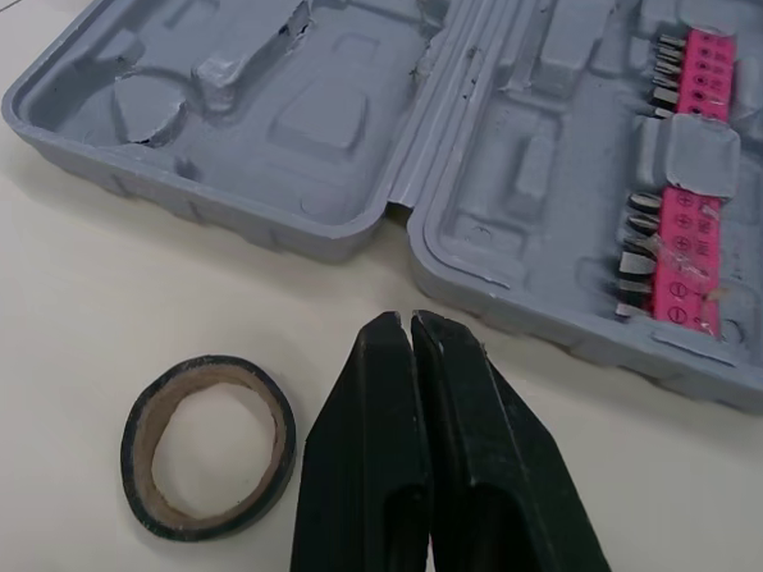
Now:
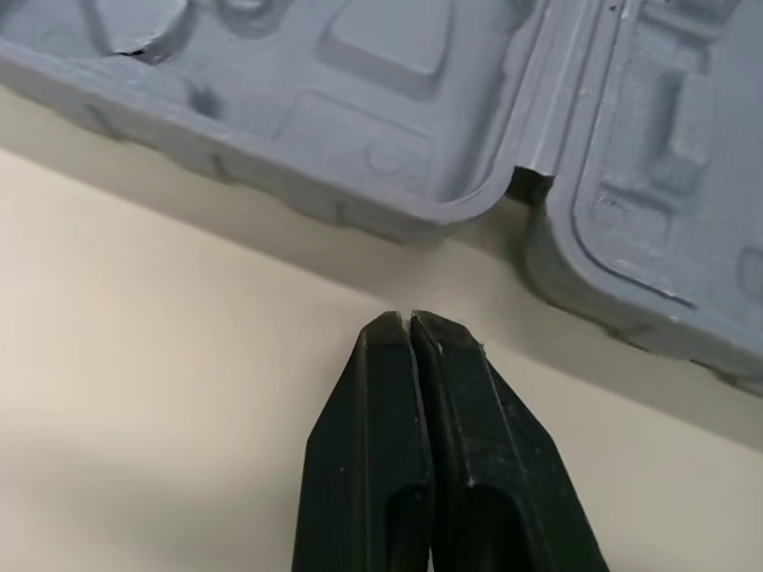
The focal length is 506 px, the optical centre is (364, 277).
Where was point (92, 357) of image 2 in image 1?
hidden
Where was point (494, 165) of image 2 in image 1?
moved
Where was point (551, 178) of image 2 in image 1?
moved
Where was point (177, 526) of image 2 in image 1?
out of view
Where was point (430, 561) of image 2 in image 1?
on the gripper
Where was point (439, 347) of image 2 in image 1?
on the gripper
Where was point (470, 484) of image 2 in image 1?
on the gripper
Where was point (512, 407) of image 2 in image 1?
on the gripper
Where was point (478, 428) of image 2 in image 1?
on the gripper
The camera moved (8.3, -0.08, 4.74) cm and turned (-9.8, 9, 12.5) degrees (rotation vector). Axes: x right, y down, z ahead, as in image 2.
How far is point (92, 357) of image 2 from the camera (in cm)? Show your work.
In image 1: hidden, so can't triangulate
Depth by eye ≈ 9.3 cm
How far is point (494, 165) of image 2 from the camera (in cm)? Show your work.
In image 1: it moved, so can't triangulate
Depth by eye ≈ 9.3 cm
